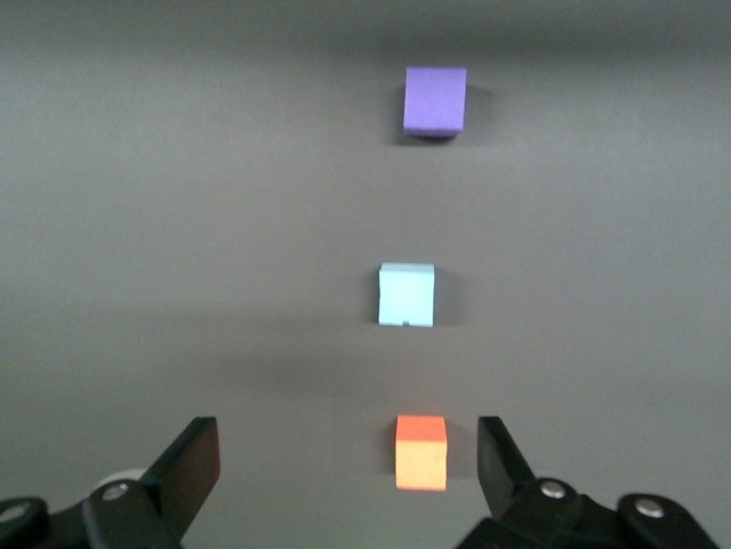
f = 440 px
1. In OpenGL-style texture coordinates with v = 0 at the bottom of the image, which has the smaller v, the orange block at 419,434 or the light blue block at 407,283?
The orange block.
2. Reading the photo row by row from the bottom, which of the light blue block at 407,283 or the orange block at 419,434 would you reach first?
The orange block.
